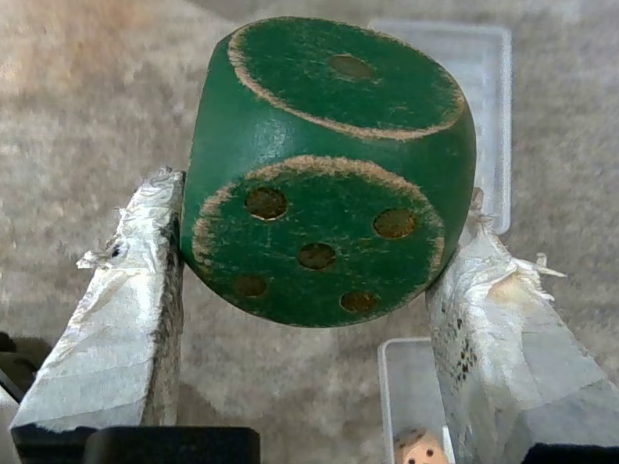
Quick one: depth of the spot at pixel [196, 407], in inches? 23.1
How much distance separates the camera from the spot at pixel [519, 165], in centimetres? 65.6
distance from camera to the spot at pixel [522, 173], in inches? 25.8
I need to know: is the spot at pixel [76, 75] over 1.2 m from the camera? no
